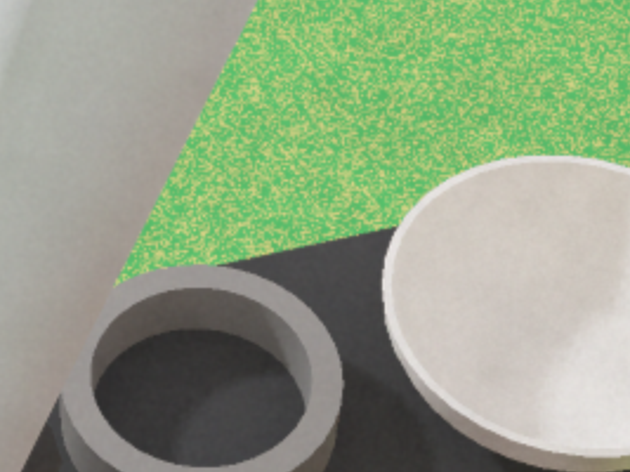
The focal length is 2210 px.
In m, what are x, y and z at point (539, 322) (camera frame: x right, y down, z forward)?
(0.080, 0.031, 0.808)

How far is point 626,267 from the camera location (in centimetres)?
81.6

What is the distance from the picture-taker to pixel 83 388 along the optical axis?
2.455 ft

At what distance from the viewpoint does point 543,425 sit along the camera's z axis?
2.556 feet

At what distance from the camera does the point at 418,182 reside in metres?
2.02

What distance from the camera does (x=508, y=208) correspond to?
815 millimetres

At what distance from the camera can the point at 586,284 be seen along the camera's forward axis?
0.82 meters

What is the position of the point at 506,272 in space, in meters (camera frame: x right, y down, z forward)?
(0.069, 0.013, 0.817)

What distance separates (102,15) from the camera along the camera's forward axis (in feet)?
1.25

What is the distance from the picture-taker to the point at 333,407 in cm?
75.2

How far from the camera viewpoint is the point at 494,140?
6.769ft

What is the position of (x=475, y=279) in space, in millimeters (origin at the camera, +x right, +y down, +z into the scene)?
(58, 16, 812)
